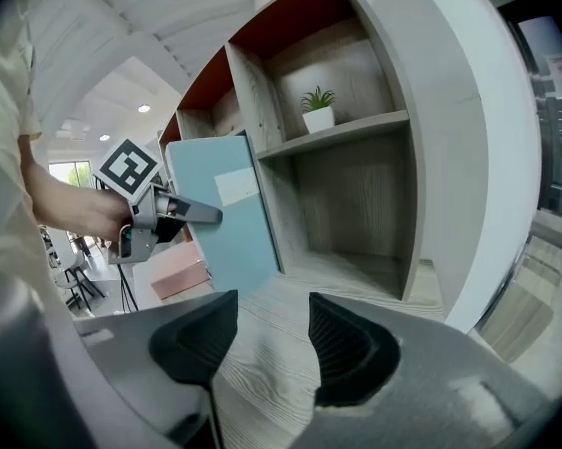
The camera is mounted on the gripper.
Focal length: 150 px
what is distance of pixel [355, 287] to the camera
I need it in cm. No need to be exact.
27 cm.
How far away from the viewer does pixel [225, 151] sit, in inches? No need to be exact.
9 in.
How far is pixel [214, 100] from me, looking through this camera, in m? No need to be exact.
0.41 m.
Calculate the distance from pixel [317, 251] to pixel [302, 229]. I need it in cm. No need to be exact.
8 cm.
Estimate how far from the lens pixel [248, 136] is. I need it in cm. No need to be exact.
26 cm.
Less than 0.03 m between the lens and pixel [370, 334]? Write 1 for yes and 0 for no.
0
